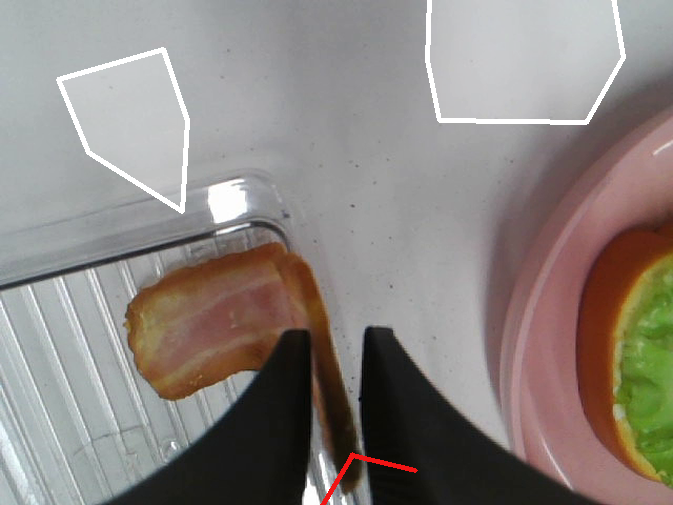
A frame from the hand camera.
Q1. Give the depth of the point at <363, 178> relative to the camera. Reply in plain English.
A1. I'd estimate 0.184 m.

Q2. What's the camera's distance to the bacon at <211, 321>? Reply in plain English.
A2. It's 0.178 m away.

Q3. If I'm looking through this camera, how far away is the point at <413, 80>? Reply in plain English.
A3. I'd estimate 0.179 m.

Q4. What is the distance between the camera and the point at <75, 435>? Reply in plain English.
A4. It's about 0.192 m away.

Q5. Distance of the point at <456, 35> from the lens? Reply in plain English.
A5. Approximately 0.178 m.

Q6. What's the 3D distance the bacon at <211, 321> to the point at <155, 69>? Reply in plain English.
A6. 0.086 m

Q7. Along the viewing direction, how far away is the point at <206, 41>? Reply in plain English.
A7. 0.171 m.

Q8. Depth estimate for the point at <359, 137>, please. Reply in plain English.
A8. I'd say 0.181 m.

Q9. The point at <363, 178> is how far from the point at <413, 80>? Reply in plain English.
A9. Approximately 0.037 m.

